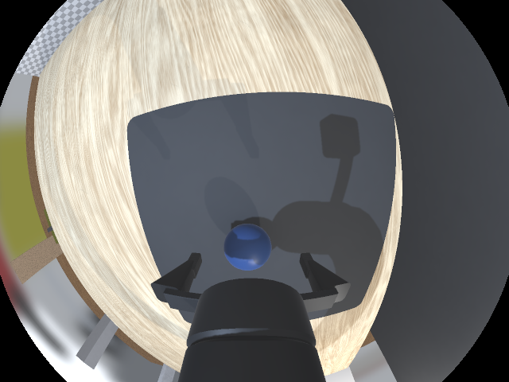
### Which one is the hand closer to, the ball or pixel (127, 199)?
the ball

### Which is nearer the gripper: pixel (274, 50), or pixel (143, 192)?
pixel (143, 192)

